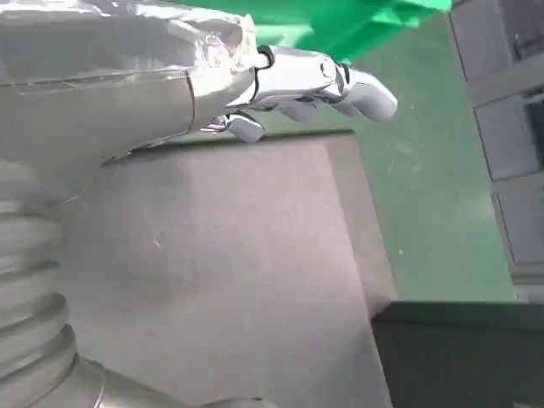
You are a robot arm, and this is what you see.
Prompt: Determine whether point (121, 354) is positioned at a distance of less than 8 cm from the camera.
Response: No.

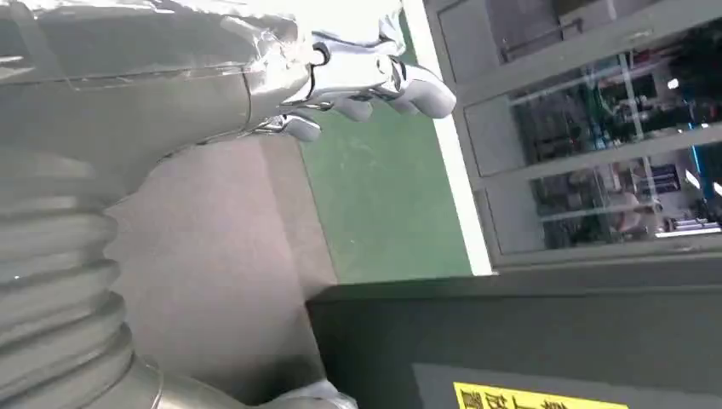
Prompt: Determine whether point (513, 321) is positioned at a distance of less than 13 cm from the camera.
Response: No.

